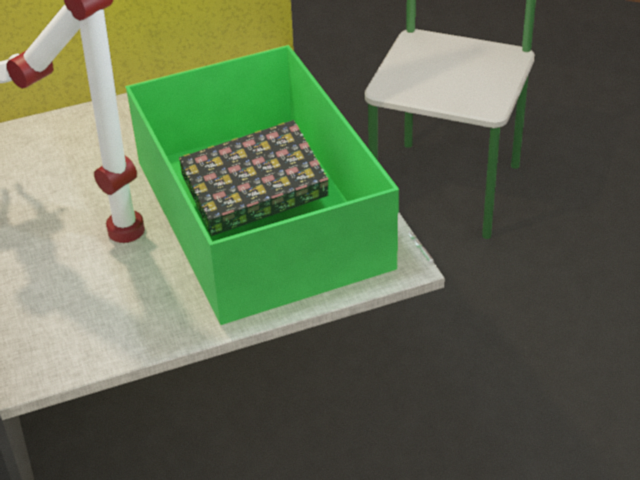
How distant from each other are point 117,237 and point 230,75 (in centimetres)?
48.1

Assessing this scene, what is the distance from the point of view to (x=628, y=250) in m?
3.614

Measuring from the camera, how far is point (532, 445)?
3.058m

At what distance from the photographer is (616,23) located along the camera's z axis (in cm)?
461.5

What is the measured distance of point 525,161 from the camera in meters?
3.969

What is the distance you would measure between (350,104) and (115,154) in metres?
1.934

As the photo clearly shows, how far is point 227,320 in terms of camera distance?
2.370 metres

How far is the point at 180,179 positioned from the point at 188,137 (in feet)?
0.400

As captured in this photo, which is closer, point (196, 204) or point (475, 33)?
point (196, 204)

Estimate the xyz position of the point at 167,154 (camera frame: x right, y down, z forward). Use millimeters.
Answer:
(-368, -206, 2801)

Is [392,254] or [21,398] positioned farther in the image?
[392,254]

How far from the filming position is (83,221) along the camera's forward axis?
8.643ft

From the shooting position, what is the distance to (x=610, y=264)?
3.569 metres

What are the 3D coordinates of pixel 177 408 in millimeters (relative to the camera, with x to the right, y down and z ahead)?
(-392, 463, 3195)

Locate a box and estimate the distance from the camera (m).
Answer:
[253,177], 2.534 m

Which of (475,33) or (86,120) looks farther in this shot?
(475,33)

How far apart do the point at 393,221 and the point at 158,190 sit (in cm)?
57.5

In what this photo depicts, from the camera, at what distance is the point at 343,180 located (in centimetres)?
263.2
